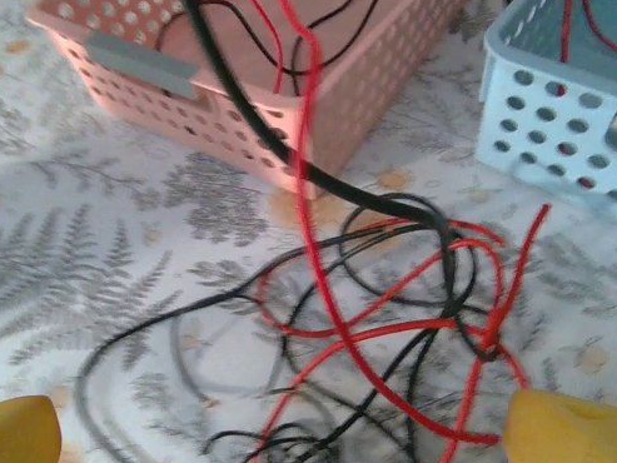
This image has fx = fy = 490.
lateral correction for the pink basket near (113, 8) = 0.11 m left.
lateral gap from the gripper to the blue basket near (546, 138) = 0.13 m right.
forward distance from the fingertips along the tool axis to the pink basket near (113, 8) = 0.31 m.
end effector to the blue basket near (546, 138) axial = 0.16 m.
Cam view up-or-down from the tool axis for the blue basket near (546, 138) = Up.
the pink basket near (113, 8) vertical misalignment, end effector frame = 0.07 m up.
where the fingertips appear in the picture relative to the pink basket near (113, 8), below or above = Below.
